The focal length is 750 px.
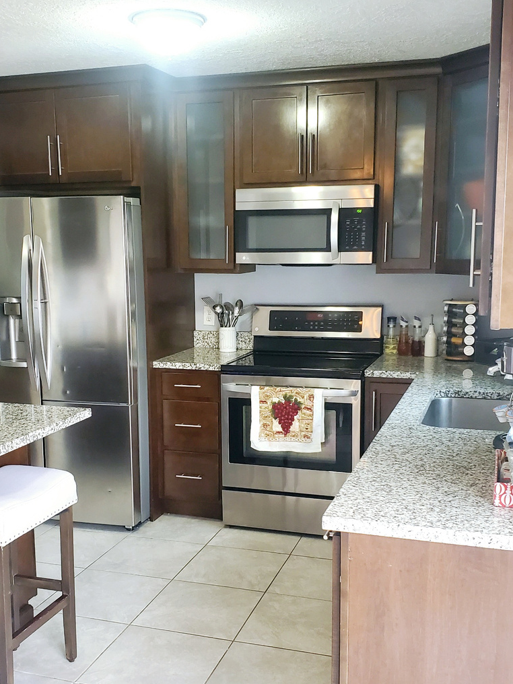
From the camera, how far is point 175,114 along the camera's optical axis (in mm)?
4107

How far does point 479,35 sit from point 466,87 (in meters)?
0.33

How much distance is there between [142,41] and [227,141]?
814mm

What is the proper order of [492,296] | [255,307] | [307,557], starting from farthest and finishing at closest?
1. [255,307]
2. [307,557]
3. [492,296]

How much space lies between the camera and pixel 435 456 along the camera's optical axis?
86.2 inches

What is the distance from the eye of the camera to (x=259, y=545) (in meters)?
3.74

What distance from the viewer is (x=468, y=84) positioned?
11.8ft

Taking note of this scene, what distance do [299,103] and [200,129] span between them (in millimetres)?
560

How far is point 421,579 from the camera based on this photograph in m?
1.65

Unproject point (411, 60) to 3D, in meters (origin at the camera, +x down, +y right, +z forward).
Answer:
(-1.34, 0.74, 3.69)

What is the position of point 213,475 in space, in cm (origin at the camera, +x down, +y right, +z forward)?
(72, -23, 400)

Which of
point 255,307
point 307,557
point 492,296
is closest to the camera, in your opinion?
point 492,296

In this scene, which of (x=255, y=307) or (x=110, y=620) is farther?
(x=255, y=307)

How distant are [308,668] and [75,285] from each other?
2164 mm

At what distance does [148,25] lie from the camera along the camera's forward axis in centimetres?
301

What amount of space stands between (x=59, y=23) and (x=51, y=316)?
1.41 meters

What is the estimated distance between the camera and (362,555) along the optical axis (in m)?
1.68

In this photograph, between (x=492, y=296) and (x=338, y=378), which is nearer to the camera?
(x=492, y=296)

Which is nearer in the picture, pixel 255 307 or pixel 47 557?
pixel 47 557

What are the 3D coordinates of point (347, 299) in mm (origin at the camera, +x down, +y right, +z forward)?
(-236, 514, 4313)

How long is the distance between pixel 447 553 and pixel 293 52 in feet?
8.70

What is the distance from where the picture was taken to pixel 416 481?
6.35 ft

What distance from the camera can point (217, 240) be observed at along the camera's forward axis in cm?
414
